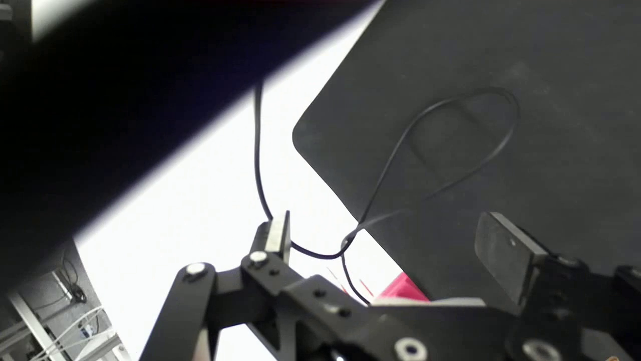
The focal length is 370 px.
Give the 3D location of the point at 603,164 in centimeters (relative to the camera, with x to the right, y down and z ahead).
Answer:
(17.3, -1.1, 22.4)

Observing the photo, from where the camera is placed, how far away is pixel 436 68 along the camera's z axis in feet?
0.844

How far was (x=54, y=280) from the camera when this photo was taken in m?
4.279

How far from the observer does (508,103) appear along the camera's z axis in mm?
240

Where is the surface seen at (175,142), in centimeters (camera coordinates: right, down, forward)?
(-18.2, -5.0, 45.4)

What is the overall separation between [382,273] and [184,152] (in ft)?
0.925

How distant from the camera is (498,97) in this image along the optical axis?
0.242m

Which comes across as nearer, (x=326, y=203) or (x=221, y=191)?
(x=326, y=203)

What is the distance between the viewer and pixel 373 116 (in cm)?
29.5

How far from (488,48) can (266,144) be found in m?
0.218

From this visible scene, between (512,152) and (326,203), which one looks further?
(326,203)

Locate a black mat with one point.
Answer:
(551, 126)

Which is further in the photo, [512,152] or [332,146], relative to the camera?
[332,146]

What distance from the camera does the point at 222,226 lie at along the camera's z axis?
46.6 centimetres

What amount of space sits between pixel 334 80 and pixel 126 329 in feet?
2.548

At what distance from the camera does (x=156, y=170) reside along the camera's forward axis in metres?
0.502

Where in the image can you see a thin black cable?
(320, 256)

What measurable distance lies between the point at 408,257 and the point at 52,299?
5218 millimetres

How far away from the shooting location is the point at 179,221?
0.521m
